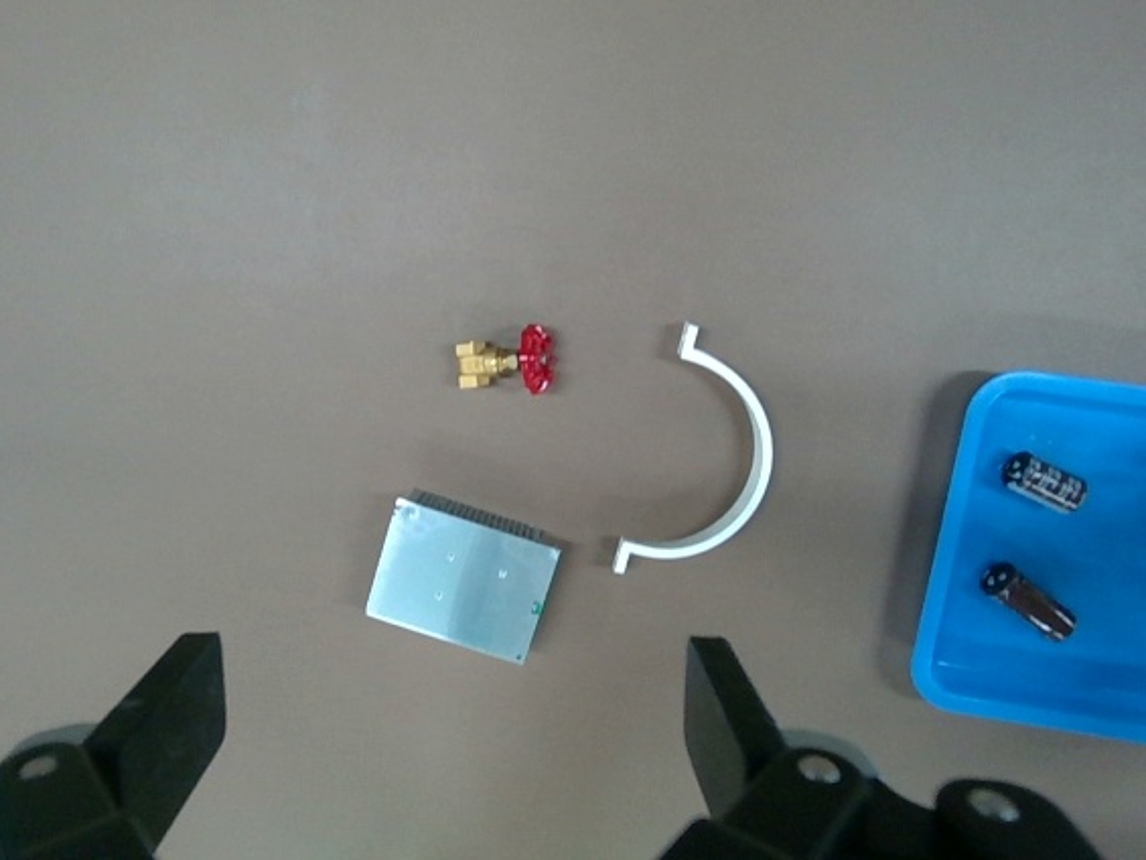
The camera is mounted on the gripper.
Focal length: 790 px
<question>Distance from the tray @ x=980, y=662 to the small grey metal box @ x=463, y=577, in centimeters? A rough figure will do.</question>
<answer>41 centimeters</answer>
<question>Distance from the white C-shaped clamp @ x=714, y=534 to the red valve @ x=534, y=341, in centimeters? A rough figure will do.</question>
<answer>20 centimeters</answer>
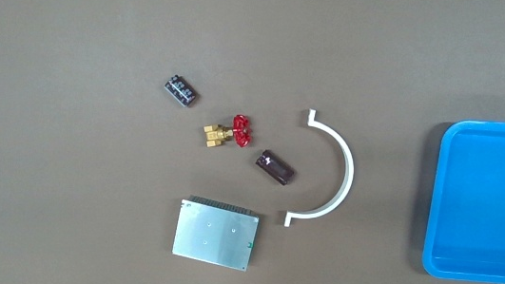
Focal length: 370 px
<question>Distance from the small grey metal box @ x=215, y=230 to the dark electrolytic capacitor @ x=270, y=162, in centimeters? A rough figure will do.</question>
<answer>14 centimeters</answer>
